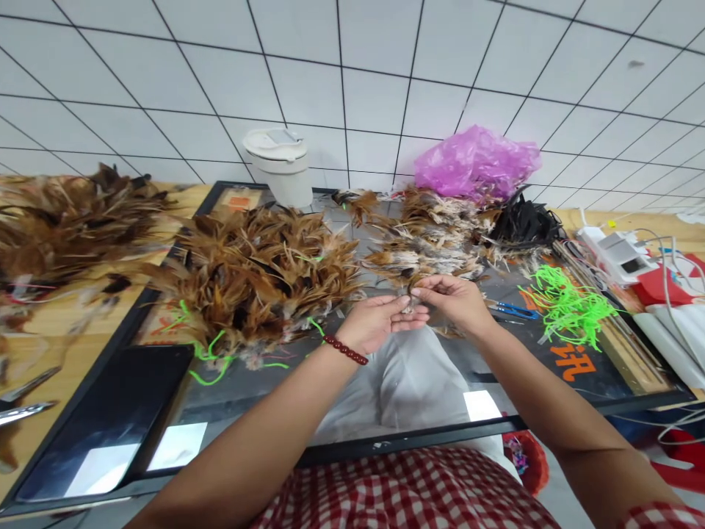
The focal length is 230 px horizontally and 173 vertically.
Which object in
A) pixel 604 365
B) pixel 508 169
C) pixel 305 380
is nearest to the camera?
pixel 305 380

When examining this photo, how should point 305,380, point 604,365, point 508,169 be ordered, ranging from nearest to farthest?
point 305,380
point 604,365
point 508,169

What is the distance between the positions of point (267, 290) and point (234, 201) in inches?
12.20

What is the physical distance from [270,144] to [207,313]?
0.33m

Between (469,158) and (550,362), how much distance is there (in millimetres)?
449

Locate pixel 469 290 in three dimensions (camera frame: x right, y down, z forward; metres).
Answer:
(0.153, 0.047, 0.279)

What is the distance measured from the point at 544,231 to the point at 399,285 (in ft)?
1.29

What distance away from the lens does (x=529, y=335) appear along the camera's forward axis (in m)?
0.32

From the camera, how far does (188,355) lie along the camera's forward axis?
0.34 metres

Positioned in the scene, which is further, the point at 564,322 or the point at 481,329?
the point at 564,322

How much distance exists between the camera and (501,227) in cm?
43.1

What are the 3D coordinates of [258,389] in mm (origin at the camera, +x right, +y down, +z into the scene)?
(-107, 198, 310)

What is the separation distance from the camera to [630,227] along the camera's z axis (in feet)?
1.75

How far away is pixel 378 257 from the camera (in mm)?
411

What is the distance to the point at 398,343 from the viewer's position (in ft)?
1.52

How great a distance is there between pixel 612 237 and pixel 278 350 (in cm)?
73.2

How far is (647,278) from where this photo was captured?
1.180 feet

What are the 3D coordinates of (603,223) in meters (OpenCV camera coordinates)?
(0.725, -0.163, 0.525)

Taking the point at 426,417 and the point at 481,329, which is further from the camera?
the point at 426,417

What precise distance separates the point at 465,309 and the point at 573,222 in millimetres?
584

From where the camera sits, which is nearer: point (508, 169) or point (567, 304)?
point (567, 304)

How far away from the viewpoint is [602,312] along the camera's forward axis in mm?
308

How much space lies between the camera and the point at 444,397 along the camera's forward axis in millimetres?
380
